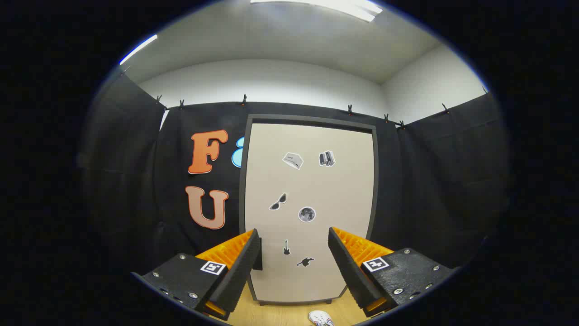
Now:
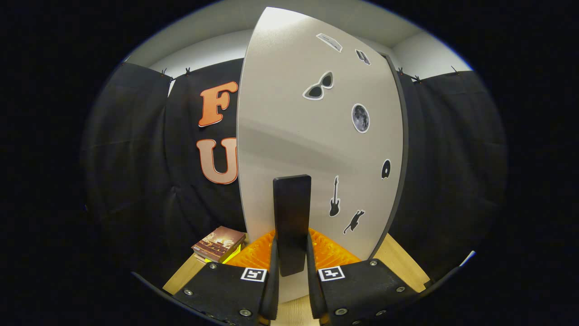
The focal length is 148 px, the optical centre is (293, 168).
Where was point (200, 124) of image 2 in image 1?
[189, 170]
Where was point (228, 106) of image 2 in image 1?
[217, 157]
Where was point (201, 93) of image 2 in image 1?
[193, 136]
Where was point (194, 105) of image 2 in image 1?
[185, 146]
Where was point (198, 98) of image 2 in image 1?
[189, 140]
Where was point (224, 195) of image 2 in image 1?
[211, 239]
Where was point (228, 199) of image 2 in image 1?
[212, 242]
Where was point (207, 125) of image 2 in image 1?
[197, 173]
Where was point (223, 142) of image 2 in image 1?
[212, 193]
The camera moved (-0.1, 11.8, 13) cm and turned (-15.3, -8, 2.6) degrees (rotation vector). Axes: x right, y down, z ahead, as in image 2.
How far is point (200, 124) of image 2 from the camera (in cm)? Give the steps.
In image 1: (189, 170)
Lens distortion: too large to triangulate
Estimated depth ≈ 69.2 cm
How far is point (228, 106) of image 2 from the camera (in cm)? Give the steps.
In image 1: (217, 157)
Lens distortion: too large to triangulate
Estimated depth ≈ 67.4 cm
